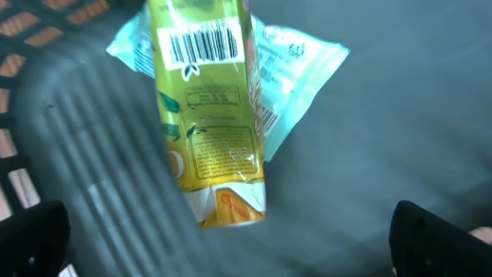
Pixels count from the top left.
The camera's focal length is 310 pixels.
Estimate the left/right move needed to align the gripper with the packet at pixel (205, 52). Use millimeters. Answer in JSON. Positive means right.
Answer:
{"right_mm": -8}
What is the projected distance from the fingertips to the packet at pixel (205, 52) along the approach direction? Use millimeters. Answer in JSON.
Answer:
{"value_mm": 70}
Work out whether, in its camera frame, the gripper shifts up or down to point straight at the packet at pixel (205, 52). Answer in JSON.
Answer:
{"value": "up"}
